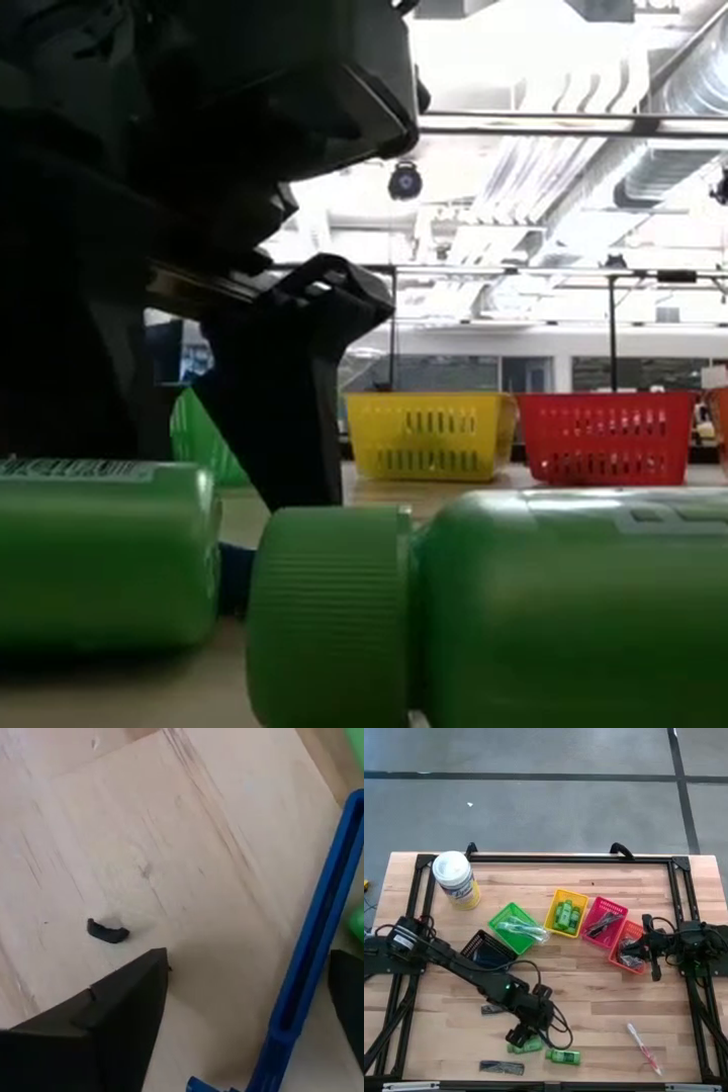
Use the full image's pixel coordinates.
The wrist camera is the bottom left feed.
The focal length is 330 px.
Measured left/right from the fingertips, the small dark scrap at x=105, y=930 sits 41 mm left.
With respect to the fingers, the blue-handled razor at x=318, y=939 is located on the right.
